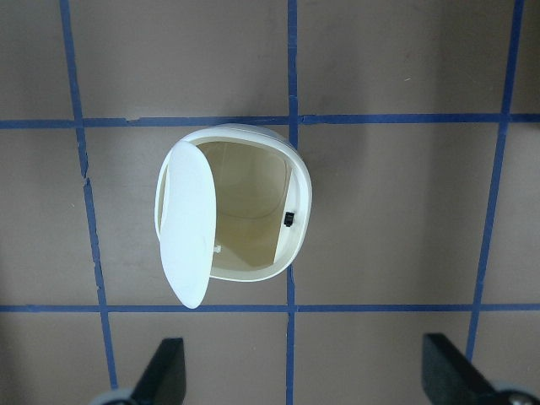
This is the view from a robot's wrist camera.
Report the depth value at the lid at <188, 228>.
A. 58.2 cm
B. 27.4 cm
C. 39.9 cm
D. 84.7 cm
B
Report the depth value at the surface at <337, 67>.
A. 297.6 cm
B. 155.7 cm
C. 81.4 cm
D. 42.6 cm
D
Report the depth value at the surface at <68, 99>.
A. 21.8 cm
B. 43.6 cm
B
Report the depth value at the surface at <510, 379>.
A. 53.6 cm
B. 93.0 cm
A
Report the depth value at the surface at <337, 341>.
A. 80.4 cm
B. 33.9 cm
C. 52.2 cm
C
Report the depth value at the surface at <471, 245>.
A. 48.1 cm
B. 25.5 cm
A
